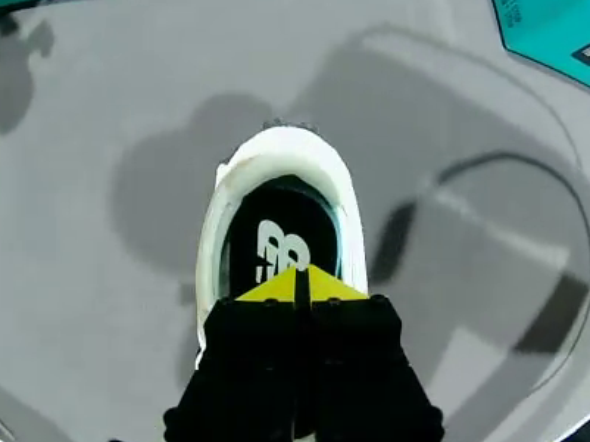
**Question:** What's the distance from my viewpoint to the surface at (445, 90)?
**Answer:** around 23.9 cm

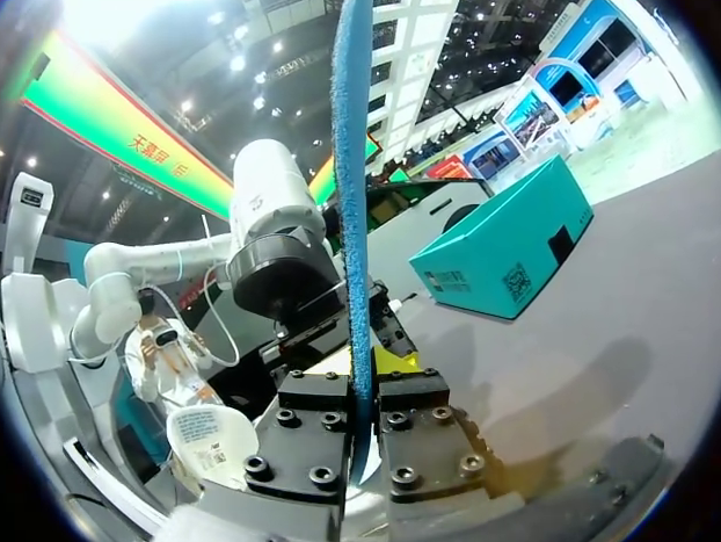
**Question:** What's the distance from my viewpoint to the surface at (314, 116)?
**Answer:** around 583.8 cm

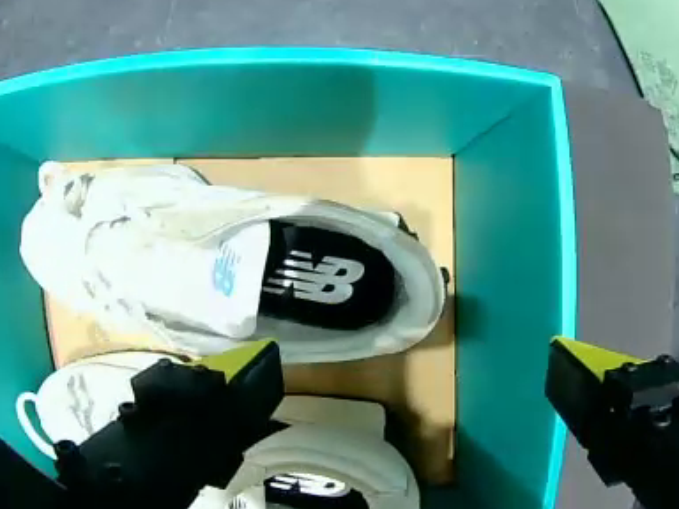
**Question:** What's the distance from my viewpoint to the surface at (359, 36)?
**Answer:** around 102.5 cm

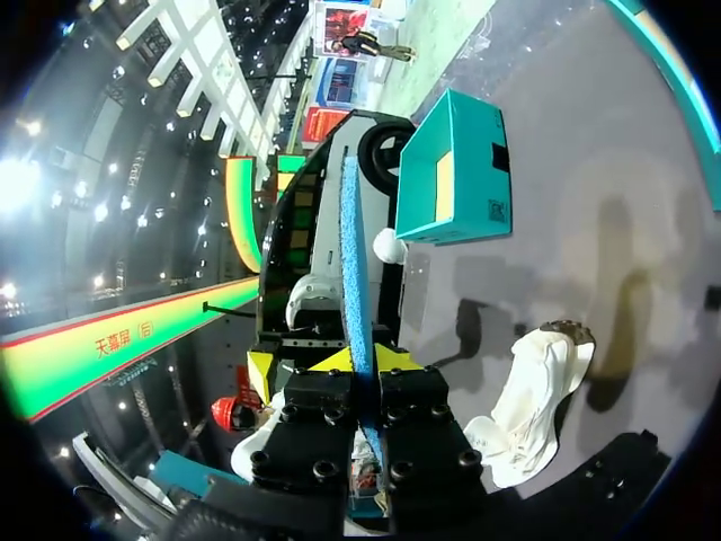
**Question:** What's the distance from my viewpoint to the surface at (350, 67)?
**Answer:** around 573.3 cm

